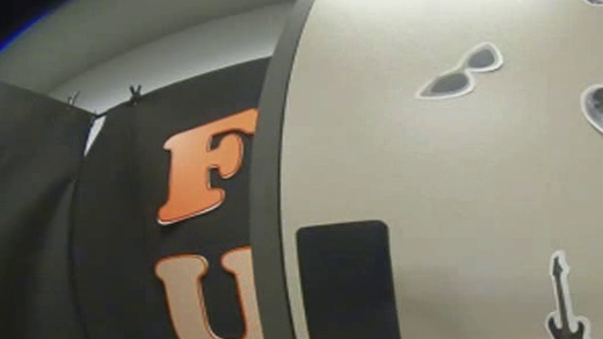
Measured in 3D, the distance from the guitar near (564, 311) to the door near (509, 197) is 62 mm.
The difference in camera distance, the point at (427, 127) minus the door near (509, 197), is 29 mm.
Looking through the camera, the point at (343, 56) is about 209 mm away.
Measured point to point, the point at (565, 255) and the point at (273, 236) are 135 mm apart.
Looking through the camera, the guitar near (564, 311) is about 111 mm away.
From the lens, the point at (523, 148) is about 147 mm away.
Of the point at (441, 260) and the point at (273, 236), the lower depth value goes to the point at (441, 260).
